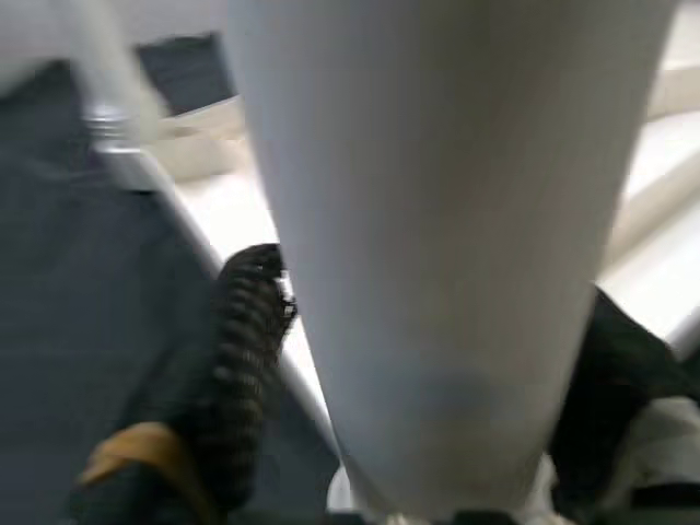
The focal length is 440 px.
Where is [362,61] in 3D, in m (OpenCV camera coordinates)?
(0.001, -0.018, 0.041)

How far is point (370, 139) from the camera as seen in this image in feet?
0.147

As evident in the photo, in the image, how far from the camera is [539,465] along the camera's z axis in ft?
0.220

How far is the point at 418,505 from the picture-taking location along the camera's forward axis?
0.228ft

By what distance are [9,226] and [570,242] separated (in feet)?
1.382

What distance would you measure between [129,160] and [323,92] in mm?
333

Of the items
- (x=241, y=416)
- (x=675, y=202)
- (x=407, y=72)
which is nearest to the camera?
(x=407, y=72)

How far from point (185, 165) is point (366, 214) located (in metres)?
0.320

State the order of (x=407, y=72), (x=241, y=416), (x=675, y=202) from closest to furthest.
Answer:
1. (x=407, y=72)
2. (x=241, y=416)
3. (x=675, y=202)

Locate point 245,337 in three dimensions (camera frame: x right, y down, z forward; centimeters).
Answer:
(-1.6, 1.2, 6.7)

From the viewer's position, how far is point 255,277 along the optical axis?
0.078 meters

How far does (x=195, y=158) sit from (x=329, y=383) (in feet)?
1.027

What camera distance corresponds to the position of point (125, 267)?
29.3 centimetres

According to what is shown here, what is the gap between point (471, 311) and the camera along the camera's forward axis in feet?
0.183

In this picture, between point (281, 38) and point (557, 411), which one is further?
point (557, 411)

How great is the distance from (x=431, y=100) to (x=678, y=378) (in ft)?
0.173

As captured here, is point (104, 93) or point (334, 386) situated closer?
point (334, 386)

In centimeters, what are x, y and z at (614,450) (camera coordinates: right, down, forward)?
(3.6, 2.7, 6.1)

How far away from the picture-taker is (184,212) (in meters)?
0.305

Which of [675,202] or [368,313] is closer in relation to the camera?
[368,313]

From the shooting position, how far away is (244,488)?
0.063 m

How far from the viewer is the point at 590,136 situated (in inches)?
1.78

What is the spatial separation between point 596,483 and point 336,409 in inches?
1.49
